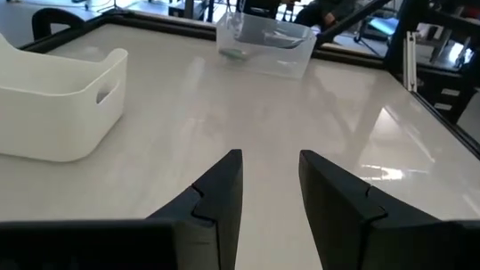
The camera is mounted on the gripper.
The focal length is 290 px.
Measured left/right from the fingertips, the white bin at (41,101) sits 18.7 cm left.
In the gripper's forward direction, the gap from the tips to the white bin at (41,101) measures 13.9 cm.
